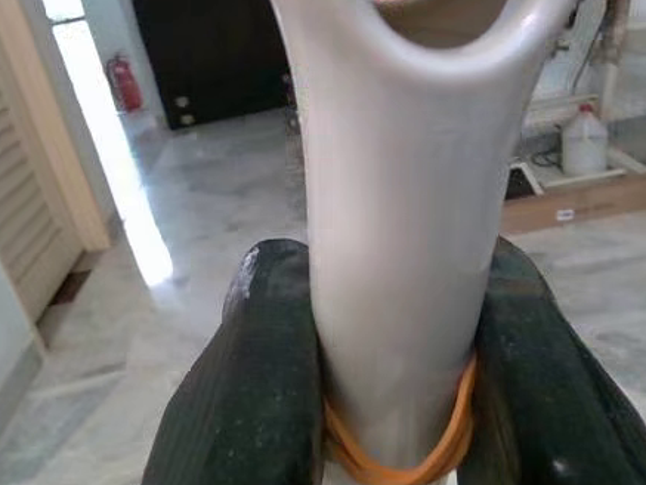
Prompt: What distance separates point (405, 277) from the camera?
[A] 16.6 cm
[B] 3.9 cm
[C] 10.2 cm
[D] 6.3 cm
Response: D

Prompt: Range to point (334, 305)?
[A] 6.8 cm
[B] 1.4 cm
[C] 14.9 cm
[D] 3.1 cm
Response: A

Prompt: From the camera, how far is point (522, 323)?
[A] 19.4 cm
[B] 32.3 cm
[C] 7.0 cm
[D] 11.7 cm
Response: C

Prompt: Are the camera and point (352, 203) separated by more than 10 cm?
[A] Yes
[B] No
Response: B

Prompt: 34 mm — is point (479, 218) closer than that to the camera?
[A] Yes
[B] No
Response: B

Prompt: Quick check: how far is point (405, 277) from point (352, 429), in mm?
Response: 24 mm

